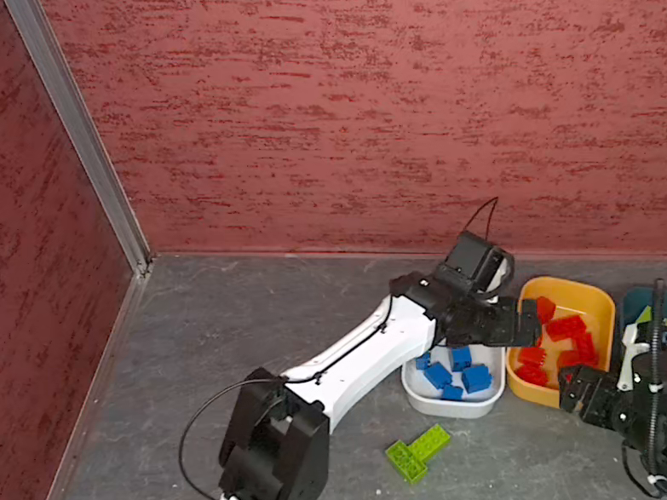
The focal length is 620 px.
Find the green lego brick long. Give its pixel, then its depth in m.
(429, 444), 0.963 m
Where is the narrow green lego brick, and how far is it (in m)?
(405, 461), 0.946 m
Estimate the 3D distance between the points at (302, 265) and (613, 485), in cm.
70.1
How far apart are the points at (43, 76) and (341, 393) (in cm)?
75.2
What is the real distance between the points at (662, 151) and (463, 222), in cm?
37.4
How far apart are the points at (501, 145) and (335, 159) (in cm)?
29.1
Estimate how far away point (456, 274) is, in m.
0.75
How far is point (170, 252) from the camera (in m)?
1.25
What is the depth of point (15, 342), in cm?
88.3
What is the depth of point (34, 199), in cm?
93.1
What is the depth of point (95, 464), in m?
0.95
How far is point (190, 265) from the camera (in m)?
1.23
